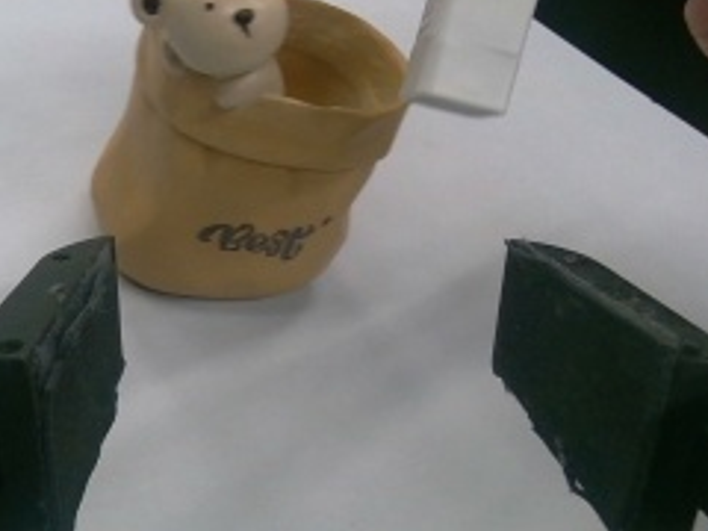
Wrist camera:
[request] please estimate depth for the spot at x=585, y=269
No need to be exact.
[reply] In this image, the depth of the spot at x=585, y=269 is roughly 10 centimeters.
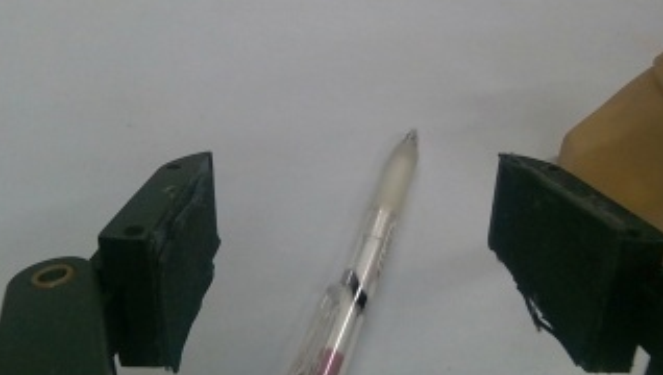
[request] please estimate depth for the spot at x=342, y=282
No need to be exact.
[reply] In this image, the depth of the spot at x=342, y=282 is roughly 15 centimeters.
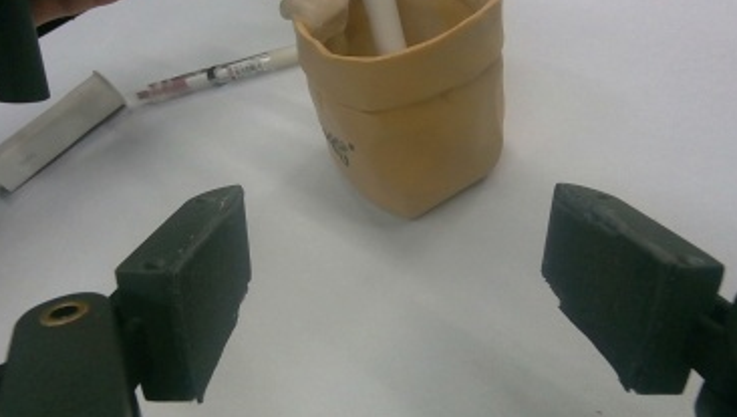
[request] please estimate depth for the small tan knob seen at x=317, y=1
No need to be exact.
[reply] In this image, the depth of the small tan knob seen at x=317, y=1 is roughly 15 centimeters.
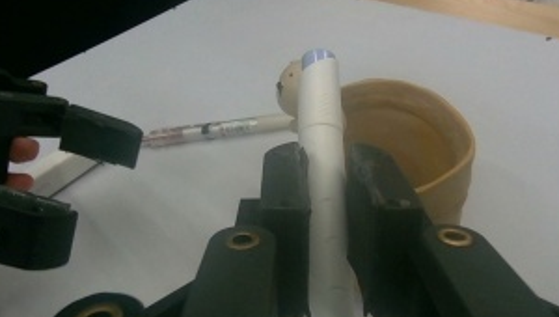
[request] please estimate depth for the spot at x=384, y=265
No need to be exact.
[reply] In this image, the depth of the spot at x=384, y=265 is roughly 7 centimeters.
